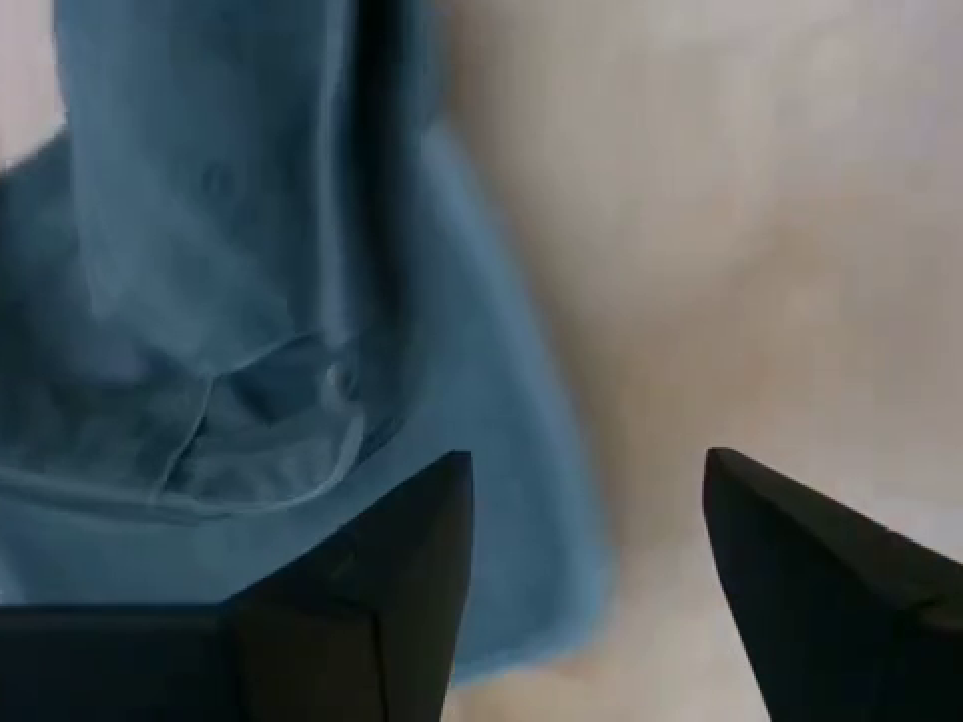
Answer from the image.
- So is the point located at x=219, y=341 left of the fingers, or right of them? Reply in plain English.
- Left, as far as I can tell.
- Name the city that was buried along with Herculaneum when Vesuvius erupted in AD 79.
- Pompeii was buried along with Herculaneum in that eruption.
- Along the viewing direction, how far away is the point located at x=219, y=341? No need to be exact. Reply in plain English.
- It's about 17 cm away.
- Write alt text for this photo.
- Folded blue-grey fabric lies on a pale tan surface, with two dark gripper fingers in the foreground.
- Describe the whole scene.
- A rumpled piece of blue-grey fabric with visible seams covers the left side of the view. The rest of the surface is pale tan and looks bare and blurry. Two dark gripper fingers reach in from the bottom corners.
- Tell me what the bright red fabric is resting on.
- The fabric is blue-grey, not red; it's on a pale tan surface.
